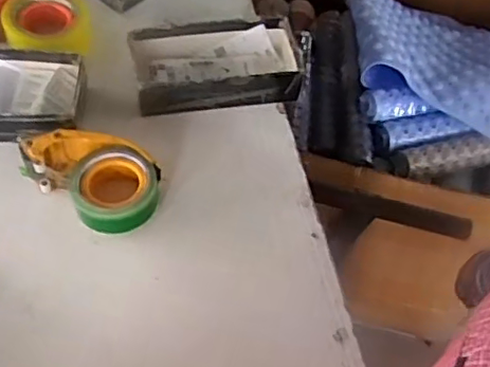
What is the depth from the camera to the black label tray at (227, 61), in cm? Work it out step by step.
Edges: (136, 77), (304, 60)
True span across the line of sight ≈ 22.5 cm
Apparent span = sqrt((304 - 136)^2 + (77 - 60)^2) = 169 px
Focal length ≈ 600 px
Depth = focal length * true span / apparent span = 600 * 22.5 / 169 = 79.9 cm
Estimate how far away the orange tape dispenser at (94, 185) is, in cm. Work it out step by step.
Edges: (27, 135), (142, 225)
True span across the line of sight ≈ 16.5 cm
Apparent span = sqrt((142 - 27)^2 + (225 - 135)^2) = 146 px
Depth = focal length * true span / apparent span = 600 * 16.5 / 146 = 67.8 cm
